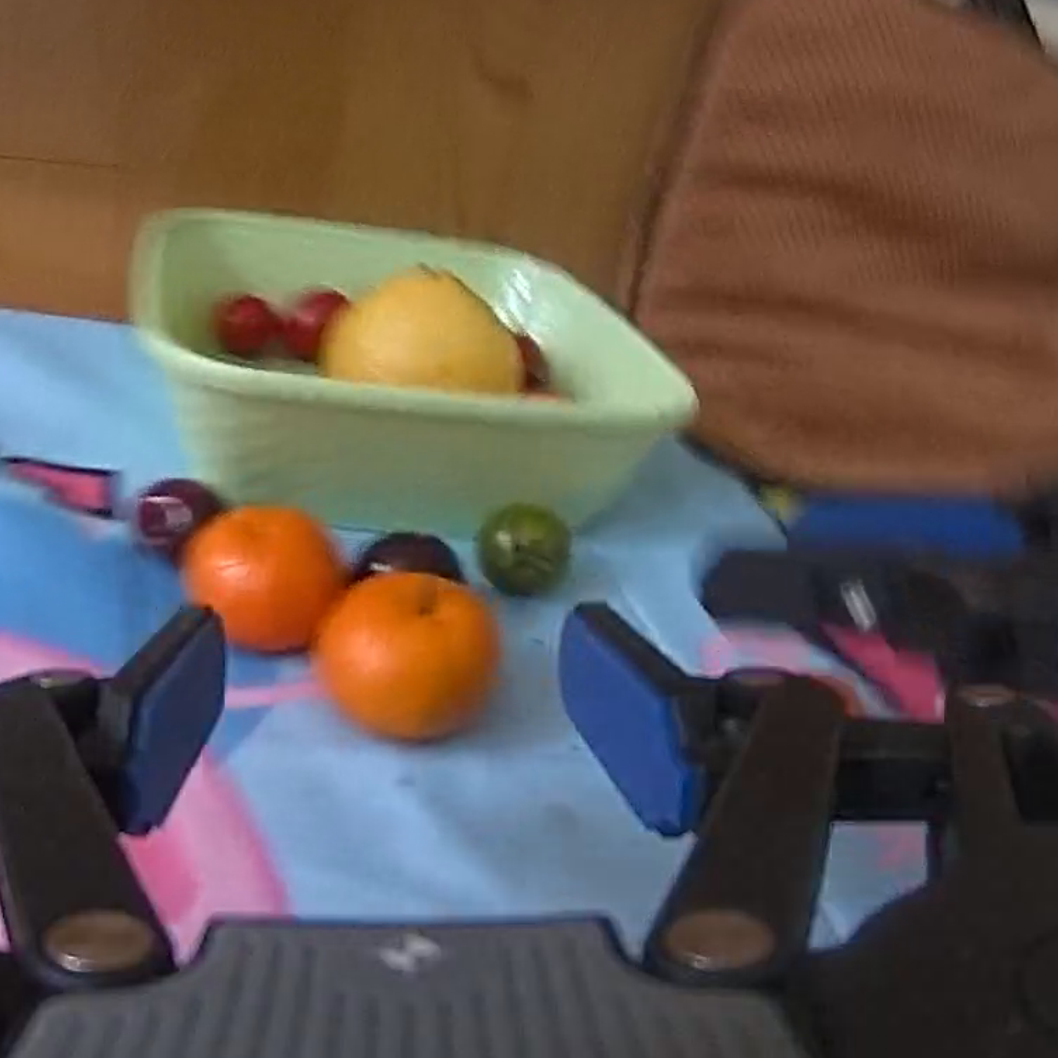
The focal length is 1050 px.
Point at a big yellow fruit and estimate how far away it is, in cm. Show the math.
Location: (418, 335)
Edge pixels: (330, 320), (512, 335)
Size in pixels = sqrt((512 - 330)^2 + (335 - 320)^2) = 183 px
Actual size: about 6.0 cm
Depth = focal length * actual size / size in pixels = 1050 * 6.0 / 183 = 34.4 cm
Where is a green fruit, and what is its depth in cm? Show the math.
Location: (526, 544)
Edge pixels: (477, 550), (571, 550)
Size in pixels = 571 - 477 = 94 px
Actual size: about 2.7 cm
Depth = focal length * actual size / size in pixels = 1050 * 2.7 / 94 = 30.2 cm
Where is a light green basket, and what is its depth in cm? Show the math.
Location: (354, 455)
Edge pixels: (147, 349), (689, 420)
Size in pixels = sqrt((689 - 147)^2 + (420 - 349)^2) = 547 px
Actual size: about 15.9 cm
Depth = focal length * actual size / size in pixels = 1050 * 15.9 / 547 = 30.5 cm
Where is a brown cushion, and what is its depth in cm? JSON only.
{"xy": [892, 221], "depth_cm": 51.4}
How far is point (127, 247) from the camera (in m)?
0.45
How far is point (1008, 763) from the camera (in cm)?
7.9
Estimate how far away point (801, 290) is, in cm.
51.9
